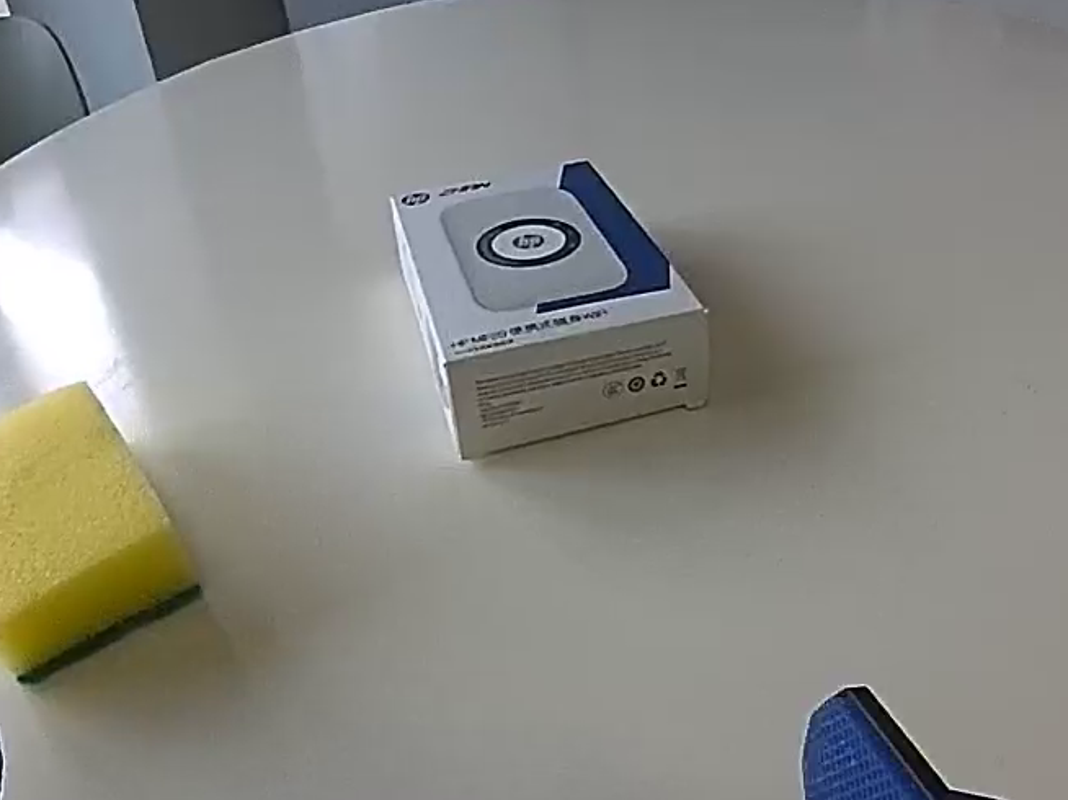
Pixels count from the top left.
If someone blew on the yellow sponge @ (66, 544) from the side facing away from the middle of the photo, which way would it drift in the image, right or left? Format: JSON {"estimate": "right"}
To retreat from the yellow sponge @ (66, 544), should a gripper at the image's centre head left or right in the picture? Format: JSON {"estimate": "right"}
